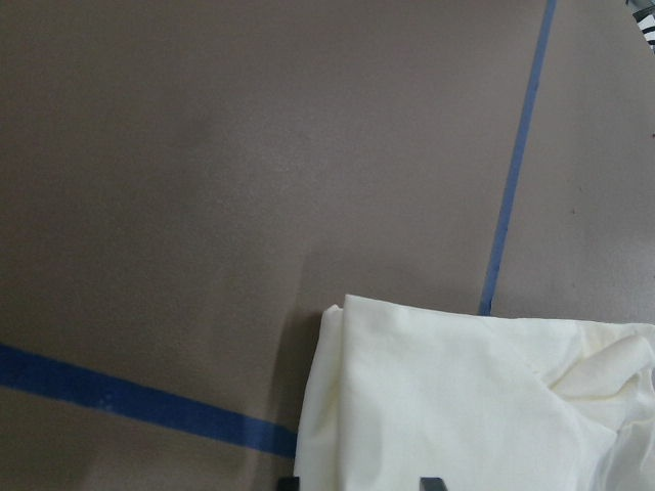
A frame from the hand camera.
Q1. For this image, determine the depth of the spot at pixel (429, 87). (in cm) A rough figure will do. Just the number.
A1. 24

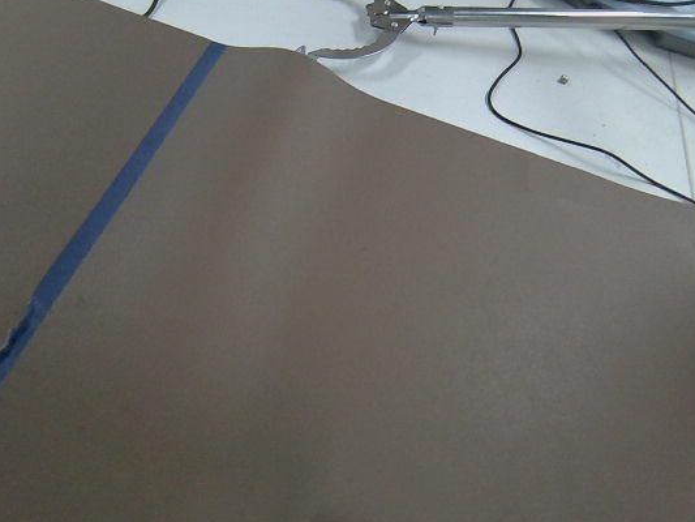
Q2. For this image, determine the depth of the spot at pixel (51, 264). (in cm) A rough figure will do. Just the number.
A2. 26

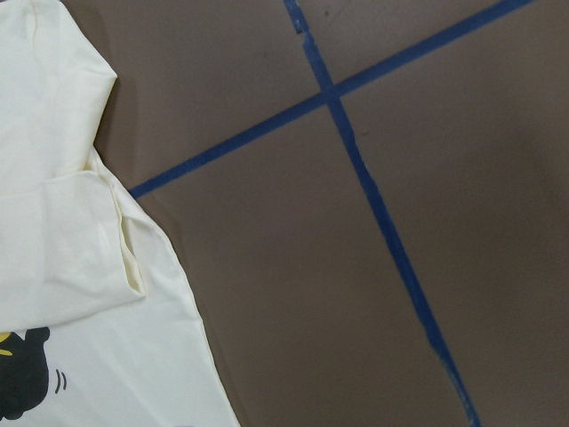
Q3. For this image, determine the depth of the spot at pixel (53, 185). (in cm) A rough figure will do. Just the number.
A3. 36

